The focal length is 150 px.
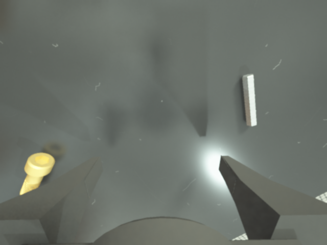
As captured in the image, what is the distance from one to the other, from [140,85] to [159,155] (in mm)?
66

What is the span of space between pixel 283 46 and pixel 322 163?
13.0cm

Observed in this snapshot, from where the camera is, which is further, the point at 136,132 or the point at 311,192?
the point at 311,192

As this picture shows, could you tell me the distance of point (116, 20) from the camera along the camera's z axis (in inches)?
3.95

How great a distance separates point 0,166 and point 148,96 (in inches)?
6.01

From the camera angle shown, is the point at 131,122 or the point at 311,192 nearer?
the point at 131,122

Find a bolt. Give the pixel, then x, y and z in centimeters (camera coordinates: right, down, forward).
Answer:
(36,170), at (-10.1, 3.9, 12.2)

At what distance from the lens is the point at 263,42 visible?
0.360ft

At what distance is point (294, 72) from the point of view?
0.119 m

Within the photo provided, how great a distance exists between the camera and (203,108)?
0.127 m

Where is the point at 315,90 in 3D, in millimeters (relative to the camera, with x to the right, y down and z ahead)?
(124, -27, 125)

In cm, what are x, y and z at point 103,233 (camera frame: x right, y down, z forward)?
(-7.3, 13.3, 18.4)

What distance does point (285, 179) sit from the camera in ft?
0.533

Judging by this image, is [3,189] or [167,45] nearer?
[167,45]

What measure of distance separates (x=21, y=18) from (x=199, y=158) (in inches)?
6.63

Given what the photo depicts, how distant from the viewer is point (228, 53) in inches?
4.38

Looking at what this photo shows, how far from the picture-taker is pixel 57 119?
4.93 inches

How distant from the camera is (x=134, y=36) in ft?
0.343
